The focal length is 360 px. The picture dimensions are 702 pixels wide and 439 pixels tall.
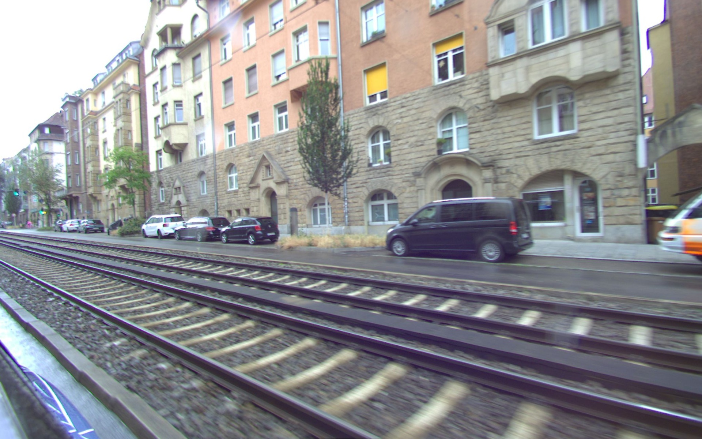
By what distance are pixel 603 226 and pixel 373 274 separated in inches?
452

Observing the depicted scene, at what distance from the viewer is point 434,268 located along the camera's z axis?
977cm

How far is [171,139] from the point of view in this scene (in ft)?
106

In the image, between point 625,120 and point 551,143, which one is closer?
point 625,120

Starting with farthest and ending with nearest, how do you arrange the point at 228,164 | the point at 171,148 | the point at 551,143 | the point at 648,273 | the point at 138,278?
the point at 171,148
the point at 228,164
the point at 551,143
the point at 138,278
the point at 648,273

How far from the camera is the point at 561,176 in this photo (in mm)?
14043

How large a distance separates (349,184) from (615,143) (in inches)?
472

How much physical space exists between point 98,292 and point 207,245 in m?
11.9

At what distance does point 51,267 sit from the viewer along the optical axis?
41.8 ft

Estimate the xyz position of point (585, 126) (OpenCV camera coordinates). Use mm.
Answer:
(8621, -3207, 13118)

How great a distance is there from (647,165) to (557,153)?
9.02 feet

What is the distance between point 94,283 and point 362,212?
12932mm

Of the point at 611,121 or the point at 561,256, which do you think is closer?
the point at 561,256

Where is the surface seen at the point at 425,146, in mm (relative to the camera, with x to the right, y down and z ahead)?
(3760, -3273, 17232)

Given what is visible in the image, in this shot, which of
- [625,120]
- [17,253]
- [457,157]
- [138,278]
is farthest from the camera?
[17,253]

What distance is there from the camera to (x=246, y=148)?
26791 millimetres

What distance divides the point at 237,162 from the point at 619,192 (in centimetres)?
2336

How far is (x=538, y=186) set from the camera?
575 inches

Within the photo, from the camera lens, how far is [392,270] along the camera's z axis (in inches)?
375

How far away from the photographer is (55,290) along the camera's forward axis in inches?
308

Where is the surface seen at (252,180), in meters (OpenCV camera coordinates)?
(-6.58, -2.60, 25.91)

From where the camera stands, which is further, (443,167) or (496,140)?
(443,167)

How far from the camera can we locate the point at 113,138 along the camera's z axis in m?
45.1
